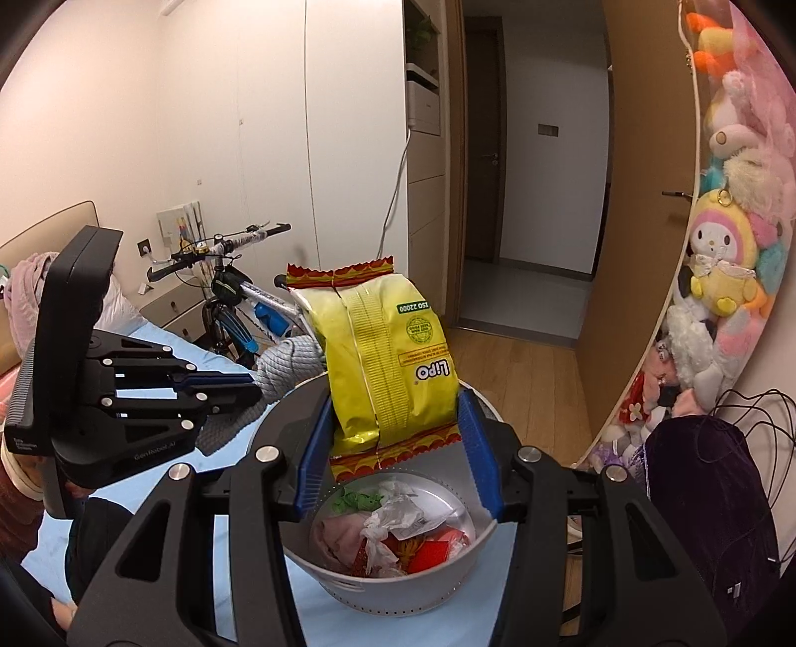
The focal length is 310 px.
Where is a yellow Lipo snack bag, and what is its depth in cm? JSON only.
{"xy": [393, 382], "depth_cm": 10.8}
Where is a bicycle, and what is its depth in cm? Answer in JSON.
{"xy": [280, 320], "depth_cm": 110.4}
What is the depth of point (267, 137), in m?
1.036
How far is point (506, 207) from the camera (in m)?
2.465
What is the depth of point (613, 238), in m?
1.122
